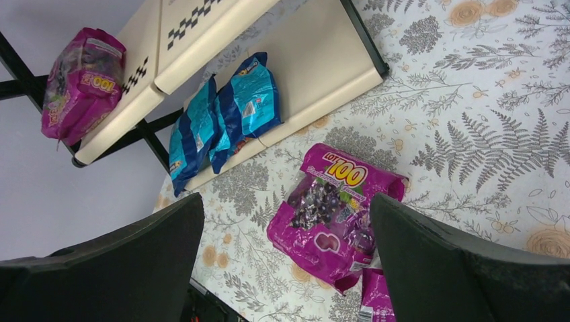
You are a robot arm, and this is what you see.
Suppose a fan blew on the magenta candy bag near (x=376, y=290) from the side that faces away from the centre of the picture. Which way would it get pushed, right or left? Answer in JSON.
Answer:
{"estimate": "left"}
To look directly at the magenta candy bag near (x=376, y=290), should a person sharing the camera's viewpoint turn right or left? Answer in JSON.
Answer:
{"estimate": "right"}
